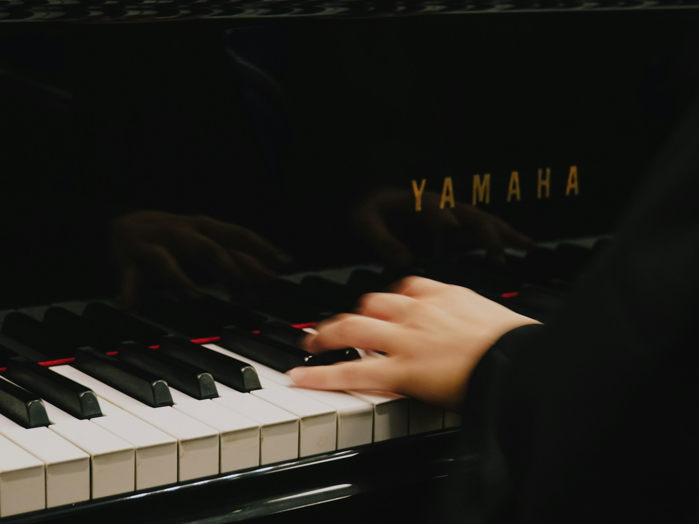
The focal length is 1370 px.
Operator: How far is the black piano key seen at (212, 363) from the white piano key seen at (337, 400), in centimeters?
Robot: My estimate is 8 centimeters.
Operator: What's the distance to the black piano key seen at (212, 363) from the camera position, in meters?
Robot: Roughly 0.76 meters.
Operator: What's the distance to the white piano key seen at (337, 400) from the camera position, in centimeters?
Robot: The camera is 72 centimeters from the white piano key seen at (337, 400).
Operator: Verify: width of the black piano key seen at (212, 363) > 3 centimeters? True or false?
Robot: false
